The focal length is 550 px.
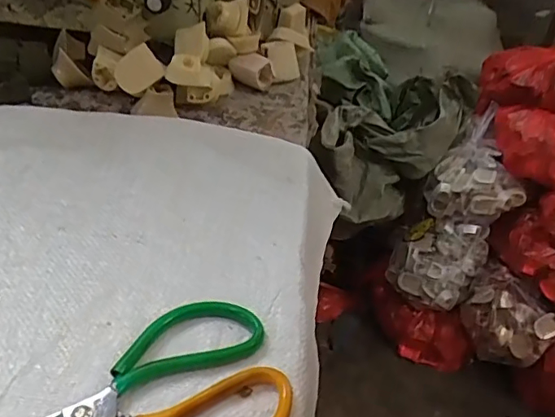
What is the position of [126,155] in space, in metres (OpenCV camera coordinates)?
(-0.140, -0.049, 0.508)

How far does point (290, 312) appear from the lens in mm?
393

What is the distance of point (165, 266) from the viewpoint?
1.368ft

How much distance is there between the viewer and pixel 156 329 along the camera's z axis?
36.2cm

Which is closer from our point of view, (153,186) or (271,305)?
(271,305)

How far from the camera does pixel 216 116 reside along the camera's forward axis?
0.580 metres

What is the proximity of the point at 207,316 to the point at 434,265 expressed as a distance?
873 mm

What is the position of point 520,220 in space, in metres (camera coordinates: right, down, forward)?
(0.519, 0.025, 1.157)

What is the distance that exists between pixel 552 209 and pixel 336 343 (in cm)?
54.1

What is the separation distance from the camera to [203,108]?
0.586 m

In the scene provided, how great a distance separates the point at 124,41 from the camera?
57.1cm

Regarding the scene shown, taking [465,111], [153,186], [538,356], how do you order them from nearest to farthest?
[153,186]
[538,356]
[465,111]

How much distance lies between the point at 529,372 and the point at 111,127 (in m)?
1.005

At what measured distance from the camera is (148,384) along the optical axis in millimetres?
337

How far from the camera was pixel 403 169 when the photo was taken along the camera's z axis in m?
1.163

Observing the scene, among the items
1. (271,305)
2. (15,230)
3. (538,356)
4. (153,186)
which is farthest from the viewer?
(538,356)

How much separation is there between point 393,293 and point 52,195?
3.051 ft

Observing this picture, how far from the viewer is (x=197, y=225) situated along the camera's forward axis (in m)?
0.453

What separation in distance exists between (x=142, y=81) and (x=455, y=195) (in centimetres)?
77.6

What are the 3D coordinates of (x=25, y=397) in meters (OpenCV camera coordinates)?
(-0.150, 0.113, 0.327)

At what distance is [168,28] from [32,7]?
0.169 m

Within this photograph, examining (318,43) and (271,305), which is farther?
(318,43)

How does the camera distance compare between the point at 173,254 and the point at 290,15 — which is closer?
the point at 173,254
